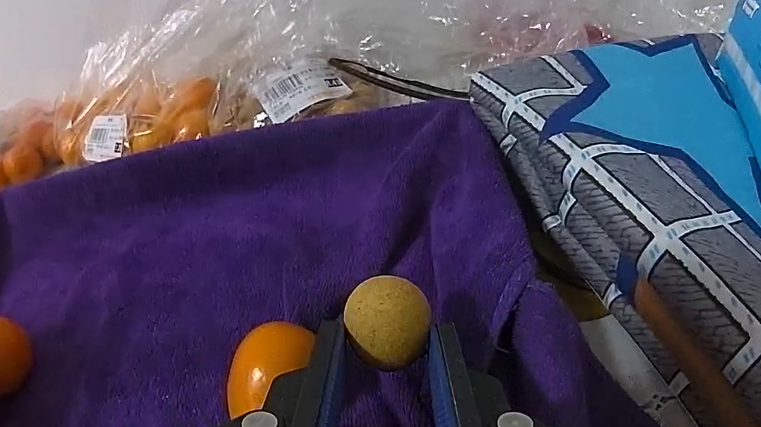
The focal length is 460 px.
What's the actual width across the small round tan fruit seen at x=388, y=316? Maybe 2.2 cm.
Now determine: the small round tan fruit seen at x=388, y=316 or the towel seen at x=135, y=272, which is farther from the camera? The towel.
